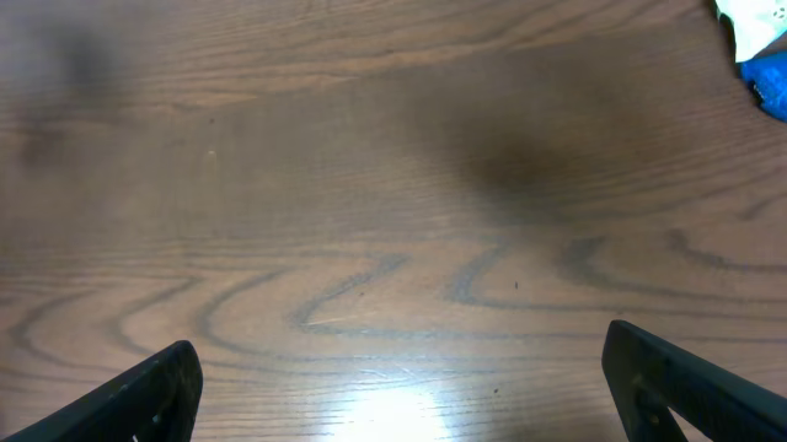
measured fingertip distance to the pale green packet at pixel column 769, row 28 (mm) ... 386
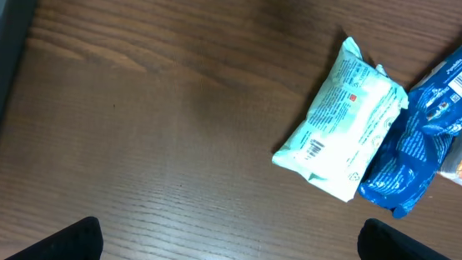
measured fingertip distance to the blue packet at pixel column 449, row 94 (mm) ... 262
